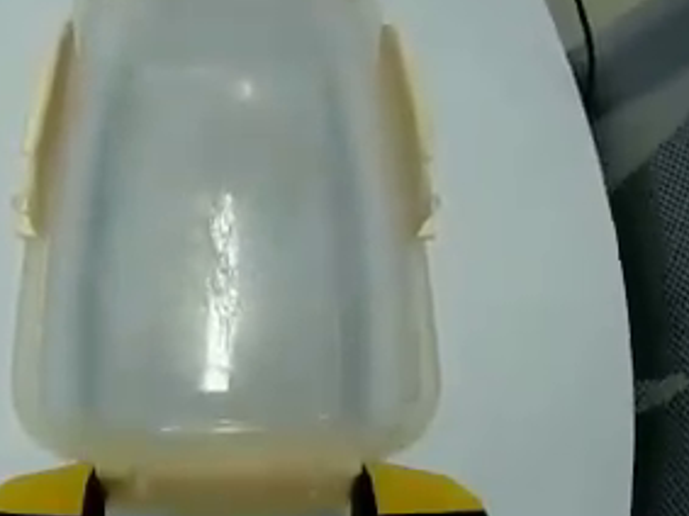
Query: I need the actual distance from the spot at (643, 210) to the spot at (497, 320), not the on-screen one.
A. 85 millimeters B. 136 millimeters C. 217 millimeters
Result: B
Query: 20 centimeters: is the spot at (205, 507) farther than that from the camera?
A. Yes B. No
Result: B
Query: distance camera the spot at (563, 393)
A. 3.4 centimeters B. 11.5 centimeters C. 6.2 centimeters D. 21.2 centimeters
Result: D
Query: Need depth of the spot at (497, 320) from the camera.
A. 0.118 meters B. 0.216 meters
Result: B
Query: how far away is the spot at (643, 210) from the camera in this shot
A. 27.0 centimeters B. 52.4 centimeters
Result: A
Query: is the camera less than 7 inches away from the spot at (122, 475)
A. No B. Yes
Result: B
